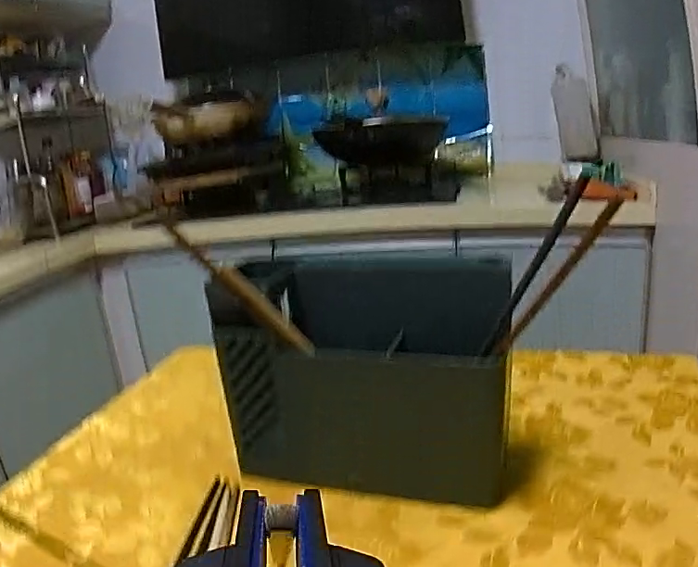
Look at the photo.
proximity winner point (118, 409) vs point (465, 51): Point (118, 409)
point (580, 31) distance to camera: 1.4 meters
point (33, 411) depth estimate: 1.0 meters
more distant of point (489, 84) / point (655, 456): Point (489, 84)
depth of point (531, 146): 1.5 meters
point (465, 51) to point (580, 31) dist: 0.3 meters
